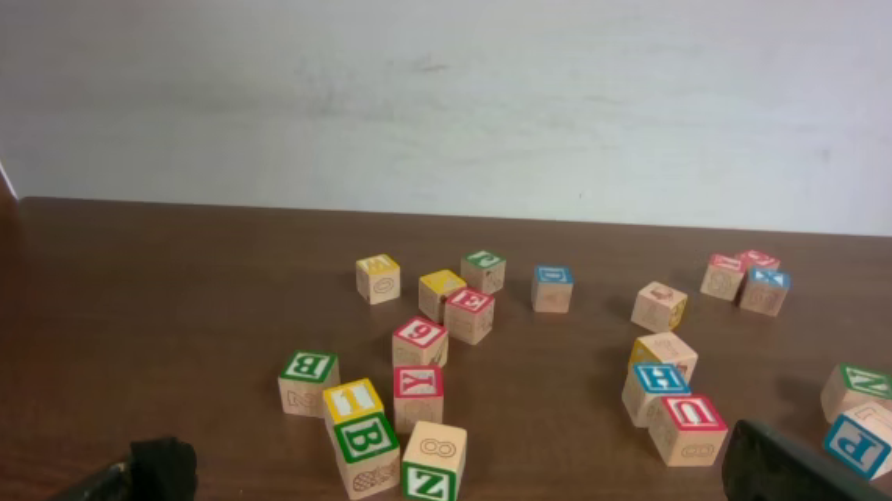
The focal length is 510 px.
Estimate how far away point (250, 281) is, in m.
0.476
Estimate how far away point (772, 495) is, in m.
0.078
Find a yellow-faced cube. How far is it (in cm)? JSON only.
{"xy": [378, 272], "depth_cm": 43.8}
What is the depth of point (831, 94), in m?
0.536
